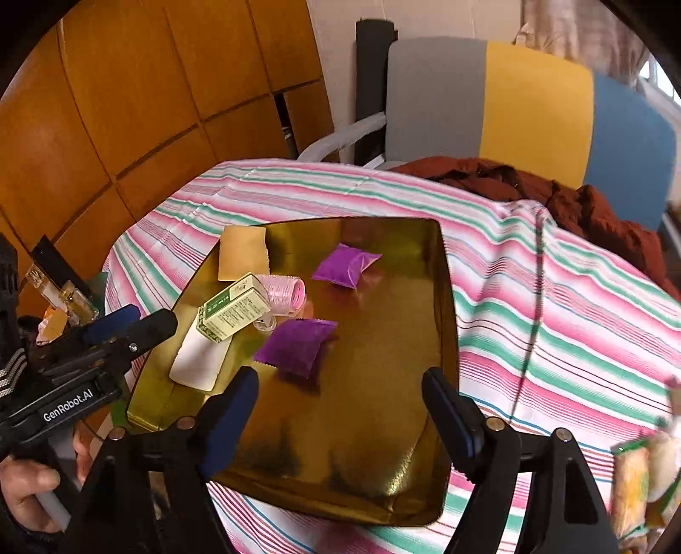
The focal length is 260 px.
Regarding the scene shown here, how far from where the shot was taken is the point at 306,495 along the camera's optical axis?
0.523 feet

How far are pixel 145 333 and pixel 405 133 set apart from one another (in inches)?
40.01

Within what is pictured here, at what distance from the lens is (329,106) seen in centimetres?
119.8

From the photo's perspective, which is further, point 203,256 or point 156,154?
point 156,154

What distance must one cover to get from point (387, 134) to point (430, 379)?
103.4 centimetres

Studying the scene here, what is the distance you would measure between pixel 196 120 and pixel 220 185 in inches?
16.85

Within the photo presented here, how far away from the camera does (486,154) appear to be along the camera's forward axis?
67.6cm

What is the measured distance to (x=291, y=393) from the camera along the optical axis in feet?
0.731

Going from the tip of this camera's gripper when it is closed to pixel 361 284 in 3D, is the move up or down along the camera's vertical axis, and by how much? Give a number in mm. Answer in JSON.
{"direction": "up", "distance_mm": 52}

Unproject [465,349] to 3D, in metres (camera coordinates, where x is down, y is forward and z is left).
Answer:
(0.047, 0.219, -0.116)

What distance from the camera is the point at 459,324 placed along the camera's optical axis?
9.49 inches

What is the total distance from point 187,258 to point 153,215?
1.263 ft

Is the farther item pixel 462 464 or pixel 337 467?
pixel 337 467

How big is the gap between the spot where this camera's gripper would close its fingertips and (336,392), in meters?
0.099

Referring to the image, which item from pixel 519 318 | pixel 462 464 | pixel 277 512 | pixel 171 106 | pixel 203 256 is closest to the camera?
pixel 462 464

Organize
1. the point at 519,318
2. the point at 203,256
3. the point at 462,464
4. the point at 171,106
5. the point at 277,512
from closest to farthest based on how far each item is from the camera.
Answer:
the point at 462,464 → the point at 277,512 → the point at 519,318 → the point at 203,256 → the point at 171,106

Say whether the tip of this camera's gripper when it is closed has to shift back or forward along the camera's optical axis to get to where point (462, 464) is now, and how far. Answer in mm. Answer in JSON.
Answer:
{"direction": "back", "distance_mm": 66}

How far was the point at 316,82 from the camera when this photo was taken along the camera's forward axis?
1032 mm

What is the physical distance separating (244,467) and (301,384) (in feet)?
0.310

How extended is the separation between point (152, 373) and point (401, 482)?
0.251 m

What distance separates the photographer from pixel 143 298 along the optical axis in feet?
1.171

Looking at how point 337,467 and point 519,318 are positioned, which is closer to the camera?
point 337,467

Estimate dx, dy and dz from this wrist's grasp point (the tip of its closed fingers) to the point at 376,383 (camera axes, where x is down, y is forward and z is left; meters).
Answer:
(0.037, 0.087, -0.031)

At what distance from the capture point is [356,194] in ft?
1.361

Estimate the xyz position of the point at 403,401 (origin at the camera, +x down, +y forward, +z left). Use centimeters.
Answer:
(8.6, 20.2, -5.3)

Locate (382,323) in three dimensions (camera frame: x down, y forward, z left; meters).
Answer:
(0.024, 0.253, -0.042)

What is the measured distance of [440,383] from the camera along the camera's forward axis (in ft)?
0.316
